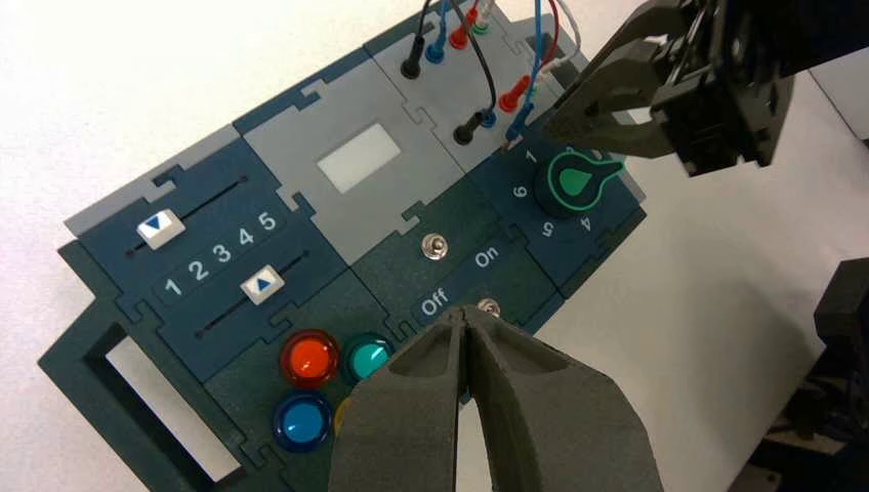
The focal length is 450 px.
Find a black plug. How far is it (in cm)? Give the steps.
Location: (411, 64)
Endpoints: (409, 78), (415, 37)
Apparent size = √((415 - 409)² + (78 - 37)²) = 41 px
True size ≈ 2.6 cm
Distance = focal length · true size / apparent size = 450 · 2.6 / 41 = 28.5 cm
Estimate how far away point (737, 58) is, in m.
0.163
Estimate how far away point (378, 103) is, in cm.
28.8
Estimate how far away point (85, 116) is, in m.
0.314
